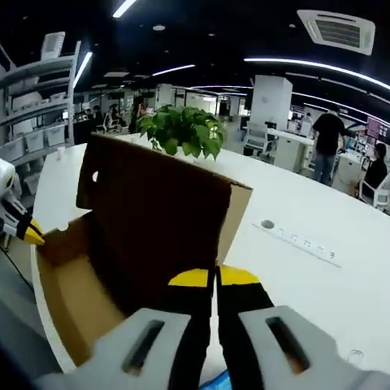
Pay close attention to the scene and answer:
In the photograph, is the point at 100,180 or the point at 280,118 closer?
the point at 100,180

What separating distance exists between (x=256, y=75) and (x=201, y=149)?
5.603m

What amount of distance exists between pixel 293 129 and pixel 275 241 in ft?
18.120

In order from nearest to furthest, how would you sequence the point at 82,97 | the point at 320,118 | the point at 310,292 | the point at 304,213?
the point at 310,292
the point at 304,213
the point at 320,118
the point at 82,97

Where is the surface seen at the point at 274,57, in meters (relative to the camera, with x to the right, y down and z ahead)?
(1.793, -3.316, 2.790)

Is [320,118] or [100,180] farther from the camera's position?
[320,118]

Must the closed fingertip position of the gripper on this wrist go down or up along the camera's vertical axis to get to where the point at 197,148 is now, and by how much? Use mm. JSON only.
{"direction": "up", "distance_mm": 233}

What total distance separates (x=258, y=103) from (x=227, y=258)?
5.661m

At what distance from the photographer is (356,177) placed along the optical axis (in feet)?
5.877

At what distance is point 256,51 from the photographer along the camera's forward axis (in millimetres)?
2879

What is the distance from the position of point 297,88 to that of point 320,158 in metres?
4.369

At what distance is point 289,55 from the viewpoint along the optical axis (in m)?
2.429

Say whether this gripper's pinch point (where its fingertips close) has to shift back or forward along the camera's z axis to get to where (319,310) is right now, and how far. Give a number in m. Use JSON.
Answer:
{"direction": "forward", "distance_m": 0.079}

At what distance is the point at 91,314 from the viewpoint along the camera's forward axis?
20.2 centimetres

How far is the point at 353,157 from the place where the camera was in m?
1.968

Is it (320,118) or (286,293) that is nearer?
(286,293)

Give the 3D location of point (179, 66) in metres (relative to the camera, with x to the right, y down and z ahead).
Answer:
(-0.635, -4.305, 4.552)

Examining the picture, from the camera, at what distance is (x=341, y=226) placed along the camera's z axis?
1.402 feet

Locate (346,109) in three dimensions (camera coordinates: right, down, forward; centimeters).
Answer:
(527.4, -308.6, 367.0)

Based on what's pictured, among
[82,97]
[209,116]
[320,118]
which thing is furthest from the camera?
[82,97]

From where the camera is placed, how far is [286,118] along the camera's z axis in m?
4.657

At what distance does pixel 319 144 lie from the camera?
2.013 m

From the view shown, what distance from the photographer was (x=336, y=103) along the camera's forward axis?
374.2 cm

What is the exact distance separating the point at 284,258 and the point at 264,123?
5.376 metres

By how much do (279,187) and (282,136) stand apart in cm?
252.5

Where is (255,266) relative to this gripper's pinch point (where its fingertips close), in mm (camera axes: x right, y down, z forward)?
(101, 100, 200)

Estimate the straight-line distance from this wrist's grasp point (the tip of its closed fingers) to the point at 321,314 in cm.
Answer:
28.0
